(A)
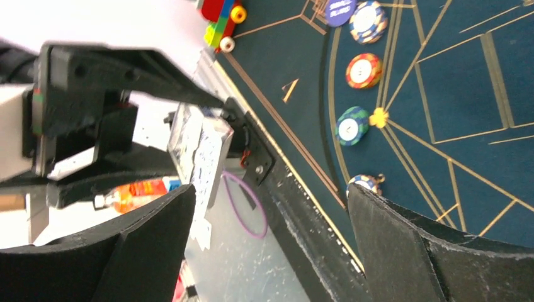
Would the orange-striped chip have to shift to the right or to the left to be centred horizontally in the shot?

left

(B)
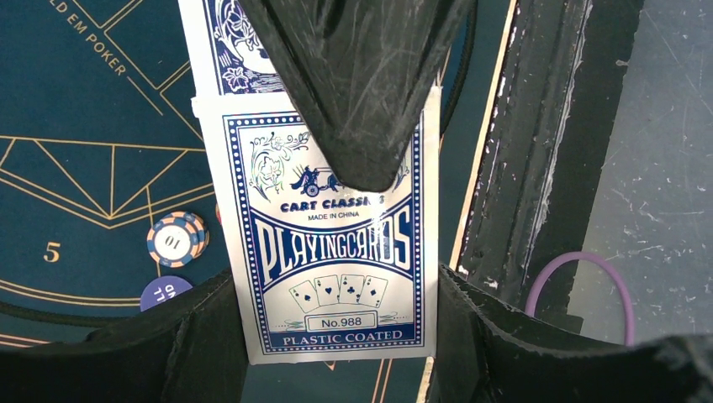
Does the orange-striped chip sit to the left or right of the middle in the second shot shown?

left

